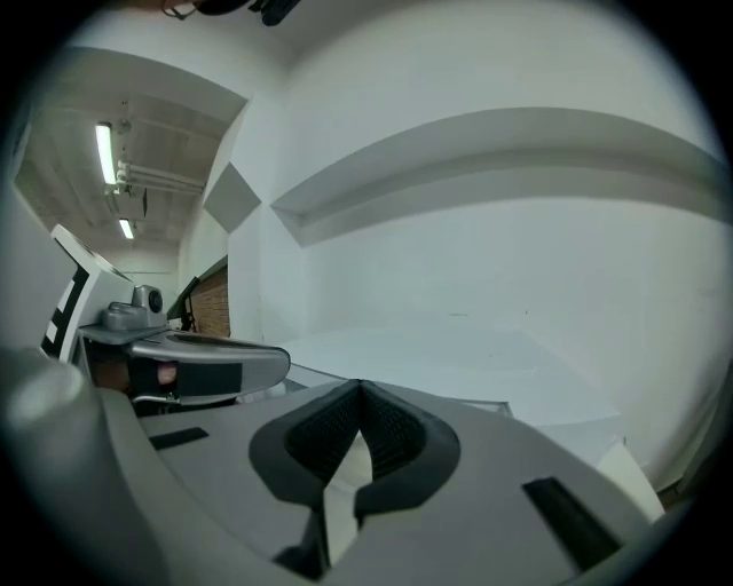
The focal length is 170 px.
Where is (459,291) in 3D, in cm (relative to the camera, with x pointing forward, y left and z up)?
(41.7, -24.0, 0.1)

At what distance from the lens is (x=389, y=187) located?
0.507 metres

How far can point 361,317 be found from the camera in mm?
566

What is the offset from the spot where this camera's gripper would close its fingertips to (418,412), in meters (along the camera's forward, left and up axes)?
(-0.040, -0.030, -0.001)

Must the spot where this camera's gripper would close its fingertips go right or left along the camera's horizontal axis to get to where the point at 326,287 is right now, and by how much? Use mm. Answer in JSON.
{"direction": "left", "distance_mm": 144}

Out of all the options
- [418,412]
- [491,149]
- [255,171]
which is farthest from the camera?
[255,171]

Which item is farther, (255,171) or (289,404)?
(255,171)

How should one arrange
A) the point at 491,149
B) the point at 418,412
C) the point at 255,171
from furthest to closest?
the point at 255,171 → the point at 491,149 → the point at 418,412

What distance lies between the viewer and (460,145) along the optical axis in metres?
0.344

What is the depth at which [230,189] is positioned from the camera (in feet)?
1.742

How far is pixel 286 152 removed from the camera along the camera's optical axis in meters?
0.541

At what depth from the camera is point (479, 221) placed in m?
0.385

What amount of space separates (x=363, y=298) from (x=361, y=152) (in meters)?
0.427

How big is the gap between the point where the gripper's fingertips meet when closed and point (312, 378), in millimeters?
132

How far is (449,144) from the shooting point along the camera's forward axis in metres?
0.346

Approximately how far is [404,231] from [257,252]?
0.523m

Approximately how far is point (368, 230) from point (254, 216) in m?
0.462

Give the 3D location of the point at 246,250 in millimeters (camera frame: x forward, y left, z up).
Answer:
(615, 491, 171)

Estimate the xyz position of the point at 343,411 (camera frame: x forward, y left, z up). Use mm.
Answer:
(85, 13, -67)

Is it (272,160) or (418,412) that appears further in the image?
(272,160)

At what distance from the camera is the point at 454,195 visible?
0.414 metres

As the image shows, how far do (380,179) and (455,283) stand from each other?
408 mm

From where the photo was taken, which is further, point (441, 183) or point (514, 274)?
point (441, 183)

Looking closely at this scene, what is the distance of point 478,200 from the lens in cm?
38.3

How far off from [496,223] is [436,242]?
164 millimetres

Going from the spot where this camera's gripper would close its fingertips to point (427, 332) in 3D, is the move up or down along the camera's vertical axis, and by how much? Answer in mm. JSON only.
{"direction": "down", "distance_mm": 60}

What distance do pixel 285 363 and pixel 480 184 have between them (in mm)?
566
